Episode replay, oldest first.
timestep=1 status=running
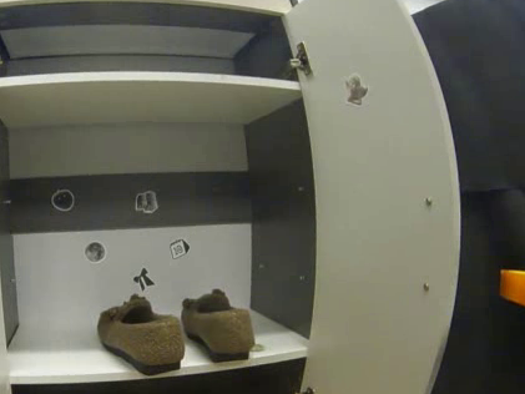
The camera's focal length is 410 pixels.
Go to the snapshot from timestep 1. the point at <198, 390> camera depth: 77.4 cm
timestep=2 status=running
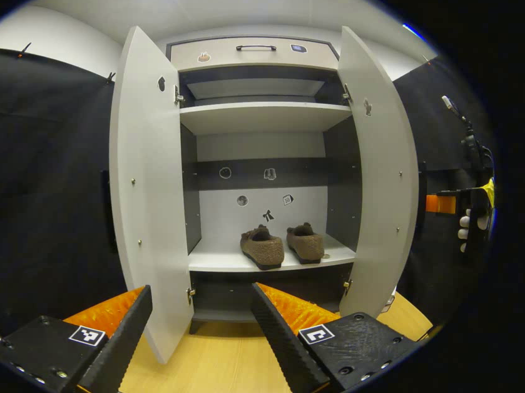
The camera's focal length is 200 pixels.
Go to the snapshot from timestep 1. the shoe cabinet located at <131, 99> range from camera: 60.6 cm
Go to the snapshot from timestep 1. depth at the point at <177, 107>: 69.3 cm
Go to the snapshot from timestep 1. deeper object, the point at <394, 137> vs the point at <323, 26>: the point at <323, 26>
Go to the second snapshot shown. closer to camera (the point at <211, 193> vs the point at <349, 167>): the point at <349, 167>
